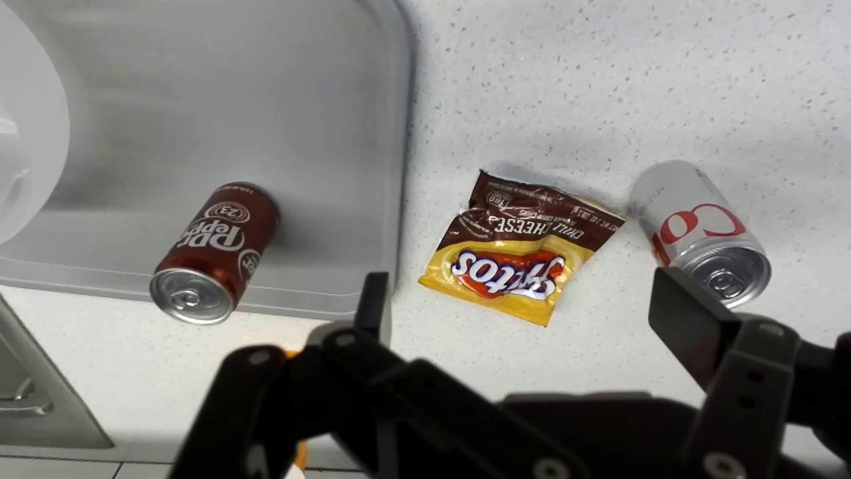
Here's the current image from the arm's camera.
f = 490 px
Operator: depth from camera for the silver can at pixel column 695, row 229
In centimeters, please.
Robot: 29.3 centimeters
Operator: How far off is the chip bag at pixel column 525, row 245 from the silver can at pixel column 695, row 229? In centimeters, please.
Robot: 12.0 centimeters
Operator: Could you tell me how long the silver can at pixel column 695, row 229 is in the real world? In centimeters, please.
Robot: 11.4 centimeters
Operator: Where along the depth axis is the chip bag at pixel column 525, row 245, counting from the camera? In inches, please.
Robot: 14.8 inches
